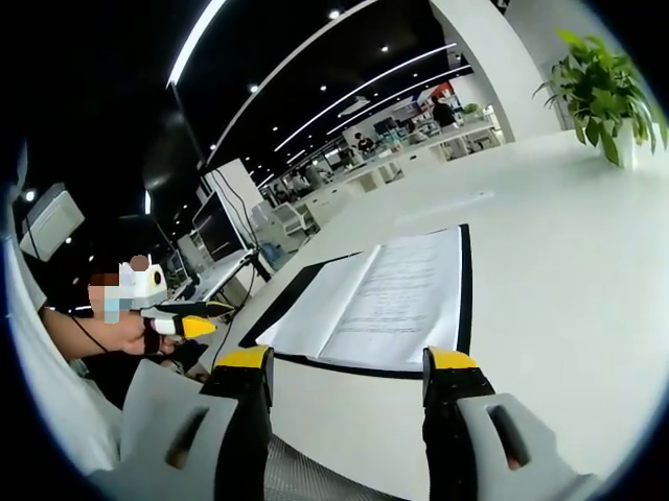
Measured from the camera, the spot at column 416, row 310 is 267 millimetres away.
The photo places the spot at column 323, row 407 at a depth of 216 millimetres.
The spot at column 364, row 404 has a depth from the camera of 197 millimetres.
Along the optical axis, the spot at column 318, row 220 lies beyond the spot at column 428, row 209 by 2671 millimetres.
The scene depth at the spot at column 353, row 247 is 614 millimetres.
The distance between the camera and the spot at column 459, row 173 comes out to 696 millimetres.
